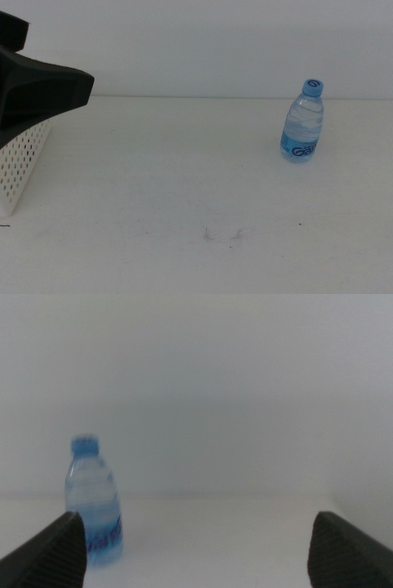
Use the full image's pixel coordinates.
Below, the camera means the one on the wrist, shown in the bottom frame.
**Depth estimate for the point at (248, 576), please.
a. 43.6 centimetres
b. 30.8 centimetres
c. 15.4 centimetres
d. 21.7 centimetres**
a

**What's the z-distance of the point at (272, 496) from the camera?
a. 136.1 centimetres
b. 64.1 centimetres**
b

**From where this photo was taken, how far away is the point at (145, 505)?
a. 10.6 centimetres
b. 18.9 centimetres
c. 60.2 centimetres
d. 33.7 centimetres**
c

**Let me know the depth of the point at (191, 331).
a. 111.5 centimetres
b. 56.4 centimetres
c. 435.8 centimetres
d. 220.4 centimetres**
b

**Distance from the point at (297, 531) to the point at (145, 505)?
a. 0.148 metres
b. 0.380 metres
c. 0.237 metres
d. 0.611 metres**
c

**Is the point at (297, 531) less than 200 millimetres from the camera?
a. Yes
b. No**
b

